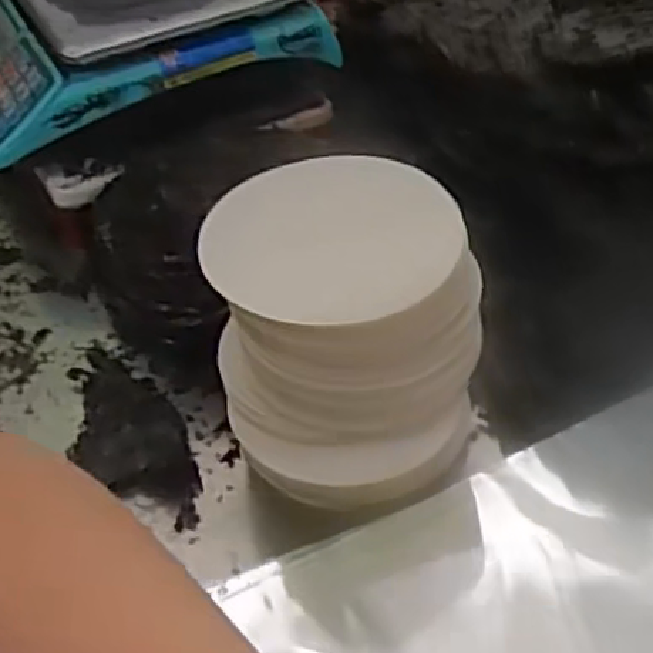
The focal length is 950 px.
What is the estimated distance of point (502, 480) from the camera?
1.945 ft

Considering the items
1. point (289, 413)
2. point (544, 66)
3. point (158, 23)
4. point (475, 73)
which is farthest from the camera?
point (158, 23)

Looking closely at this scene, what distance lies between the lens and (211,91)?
82.9 cm

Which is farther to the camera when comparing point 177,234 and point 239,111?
point 239,111

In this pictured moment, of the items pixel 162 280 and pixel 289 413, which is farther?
pixel 162 280

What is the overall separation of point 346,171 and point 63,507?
0.32m

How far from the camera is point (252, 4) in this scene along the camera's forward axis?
841 millimetres

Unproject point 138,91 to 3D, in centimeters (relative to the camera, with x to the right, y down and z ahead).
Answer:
(-16.2, -20.3, 81.1)

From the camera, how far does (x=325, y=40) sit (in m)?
0.88

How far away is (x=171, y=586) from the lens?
1.111 feet

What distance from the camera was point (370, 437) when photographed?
0.57 m

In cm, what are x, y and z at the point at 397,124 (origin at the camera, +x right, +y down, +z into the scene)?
(6.3, -17.8, 83.1)

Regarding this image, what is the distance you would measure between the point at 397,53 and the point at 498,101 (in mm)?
176

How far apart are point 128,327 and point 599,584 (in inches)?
15.49

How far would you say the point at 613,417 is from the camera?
0.62m

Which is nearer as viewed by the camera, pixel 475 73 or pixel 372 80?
pixel 475 73

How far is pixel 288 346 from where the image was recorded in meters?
0.54

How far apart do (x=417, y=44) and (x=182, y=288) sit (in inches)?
13.19

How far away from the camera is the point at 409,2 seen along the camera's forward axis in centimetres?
94.5

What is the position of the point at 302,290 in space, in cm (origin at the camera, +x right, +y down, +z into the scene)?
(-1.3, -1.9, 50.4)

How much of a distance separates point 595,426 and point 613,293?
4.02 inches

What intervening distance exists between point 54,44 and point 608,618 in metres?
0.61

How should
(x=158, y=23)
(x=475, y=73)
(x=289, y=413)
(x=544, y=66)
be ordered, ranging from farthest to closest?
(x=158, y=23), (x=475, y=73), (x=544, y=66), (x=289, y=413)
